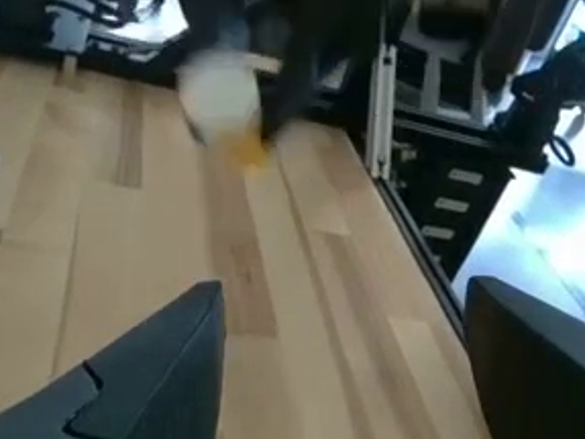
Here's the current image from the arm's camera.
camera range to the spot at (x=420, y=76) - 216.1 centimeters.
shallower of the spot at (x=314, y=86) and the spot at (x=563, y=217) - The spot at (x=314, y=86).
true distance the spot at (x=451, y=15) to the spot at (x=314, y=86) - 6.7 centimeters.
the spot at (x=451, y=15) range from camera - 26.8 centimeters.
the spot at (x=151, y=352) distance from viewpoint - 7.8 centimeters.
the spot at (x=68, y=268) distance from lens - 41.0 centimeters.
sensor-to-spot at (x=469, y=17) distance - 26.9 centimeters.
